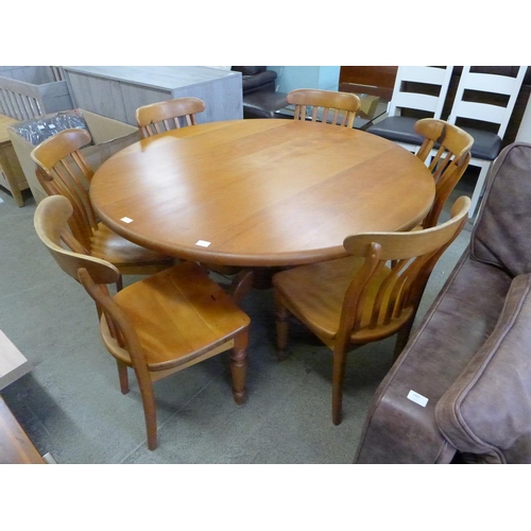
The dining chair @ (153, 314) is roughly 0.42 meters across.
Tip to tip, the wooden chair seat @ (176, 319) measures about 0.48 meters.
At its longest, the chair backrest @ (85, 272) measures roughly 0.55 meters.
